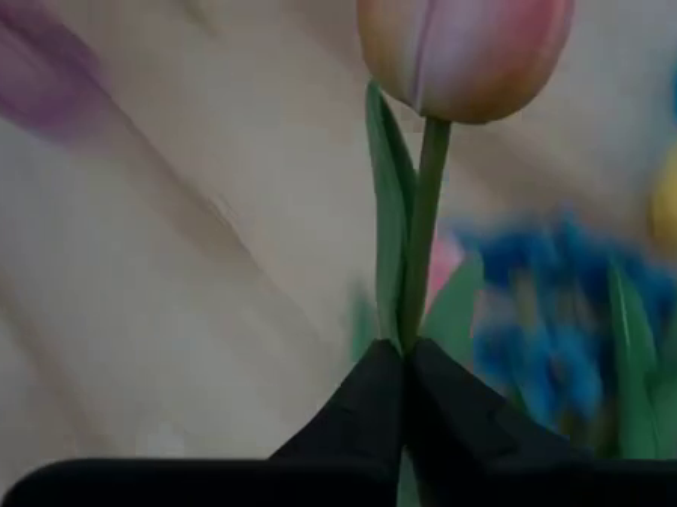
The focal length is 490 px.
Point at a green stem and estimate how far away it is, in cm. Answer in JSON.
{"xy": [438, 127], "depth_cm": 8.8}
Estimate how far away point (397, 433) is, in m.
0.066
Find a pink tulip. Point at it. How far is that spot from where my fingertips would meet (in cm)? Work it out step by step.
Where the fingertips would meet: at (404, 356), depth ≈ 10.9 cm
Pink tulip: at (462, 55), depth ≈ 7.7 cm
Forward = object depth - fingertip depth = 7.7 - 10.9 = -3.2 cm
Right of the fingertips ≈ 0.6 cm
Down from the fingertips ≈ -5.3 cm
Distance = √(forward² + right² + down²) = √((-3.2)² + 0.6² + (-5.3)²) = 6.2 cm
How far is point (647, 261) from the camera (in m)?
0.208
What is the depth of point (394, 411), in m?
0.071
